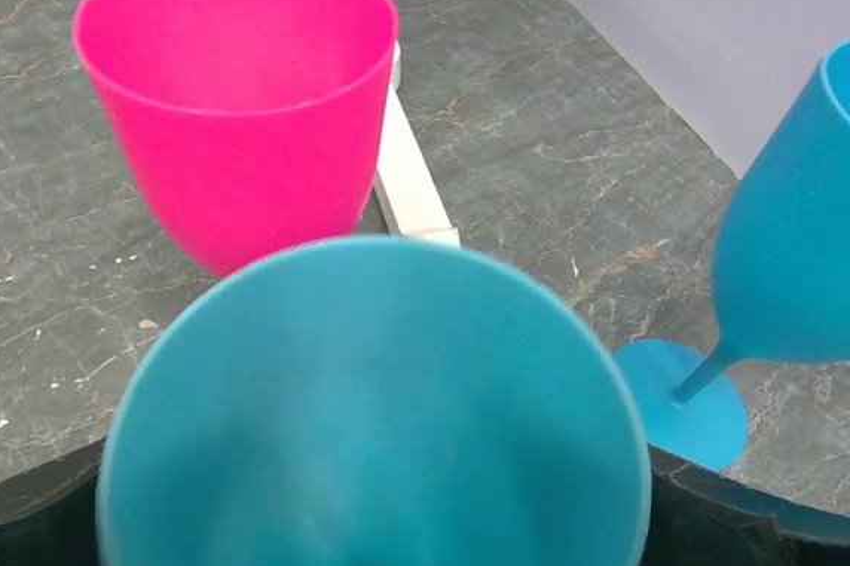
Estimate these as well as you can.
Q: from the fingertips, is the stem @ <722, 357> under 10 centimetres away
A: Nope.
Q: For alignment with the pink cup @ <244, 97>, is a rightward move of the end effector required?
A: Nope.
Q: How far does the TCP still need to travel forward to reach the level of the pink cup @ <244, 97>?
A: 11.6 centimetres.
